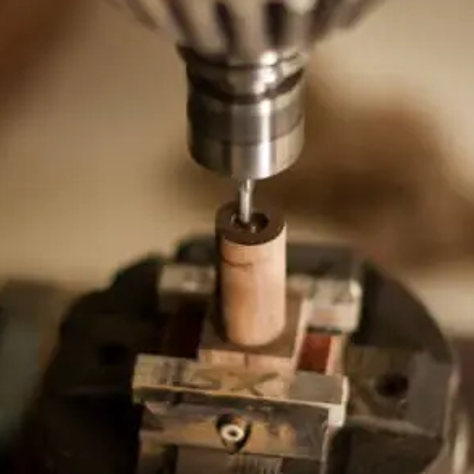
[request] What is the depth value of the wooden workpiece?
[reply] about 4.0 feet
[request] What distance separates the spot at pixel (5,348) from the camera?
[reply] about 4.8 feet
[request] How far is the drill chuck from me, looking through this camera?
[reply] about 3.7 feet
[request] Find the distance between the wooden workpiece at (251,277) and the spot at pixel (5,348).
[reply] about 0.9 feet
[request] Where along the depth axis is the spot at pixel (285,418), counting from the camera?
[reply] about 4.0 feet
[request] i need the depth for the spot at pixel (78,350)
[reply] about 4.4 feet
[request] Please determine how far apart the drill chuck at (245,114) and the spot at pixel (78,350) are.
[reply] about 0.8 feet
